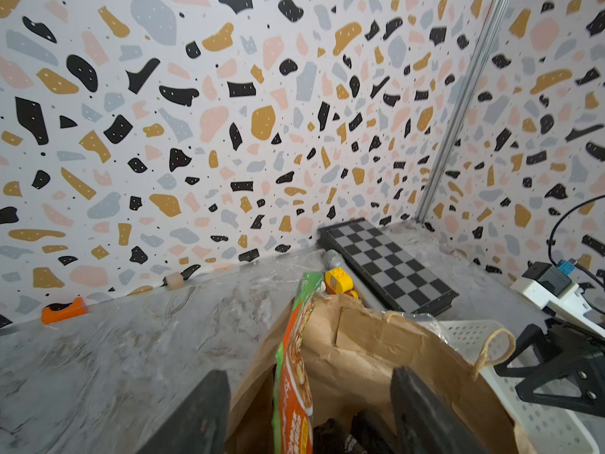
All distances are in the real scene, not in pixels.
Input: For the log: distance between the spot at pixel (172, 34) and the spot at pixel (396, 77)? Reply in plain English.
Output: The vector from the spot at pixel (172, 34) to the spot at pixel (396, 77) has a length of 50 centimeters.
Input: Camera-wise, the spot at pixel (396, 77) or the spot at pixel (46, 106), which is closer? Reply in plain English.
Output: Of the spot at pixel (396, 77) and the spot at pixel (46, 106), nearest the camera position is the spot at pixel (46, 106).
Input: Can you tell how far the spot at pixel (8, 28) is from the camera? Reply in plain English.
Output: The camera sees the spot at pixel (8, 28) at a depth of 33 centimeters.
Input: In terms of distance to the camera, which is greater: the spot at pixel (172, 34) or the spot at pixel (552, 347)? Reply in plain English.
Output: Of the two, the spot at pixel (172, 34) and the spot at pixel (552, 347), the farther is the spot at pixel (172, 34).
Input: What's the camera's distance to the spot at pixel (281, 18)? Reply in plain English.
Output: The spot at pixel (281, 18) lies at roughly 47 centimeters from the camera.
